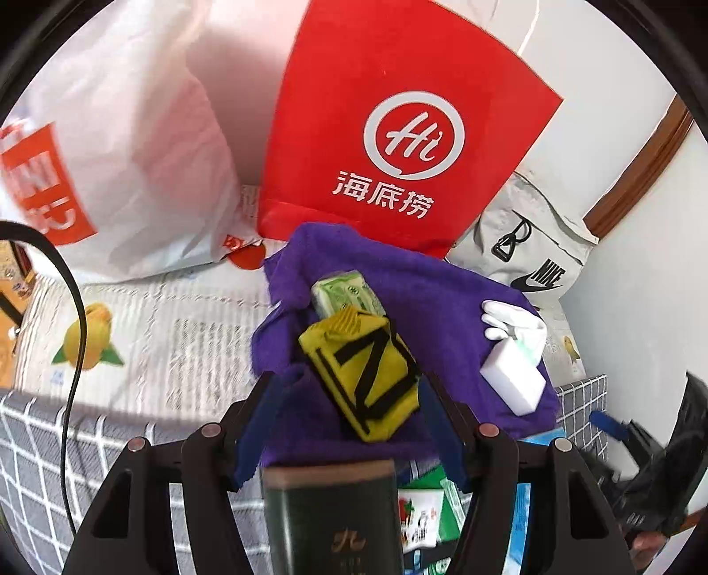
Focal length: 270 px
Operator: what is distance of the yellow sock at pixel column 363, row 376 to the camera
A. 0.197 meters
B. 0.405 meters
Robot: A. 0.197 meters
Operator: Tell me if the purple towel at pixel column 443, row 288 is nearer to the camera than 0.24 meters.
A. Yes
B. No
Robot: B. No
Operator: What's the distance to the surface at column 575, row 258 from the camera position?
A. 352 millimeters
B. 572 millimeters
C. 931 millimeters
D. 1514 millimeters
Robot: A. 352 millimeters
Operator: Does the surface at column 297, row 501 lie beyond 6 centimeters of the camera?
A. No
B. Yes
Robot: B. Yes
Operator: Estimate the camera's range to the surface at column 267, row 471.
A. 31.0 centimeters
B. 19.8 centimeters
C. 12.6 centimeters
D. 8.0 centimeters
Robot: C. 12.6 centimeters
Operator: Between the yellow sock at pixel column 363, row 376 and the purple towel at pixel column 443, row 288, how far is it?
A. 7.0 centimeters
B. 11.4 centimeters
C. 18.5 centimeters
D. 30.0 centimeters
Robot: C. 18.5 centimeters
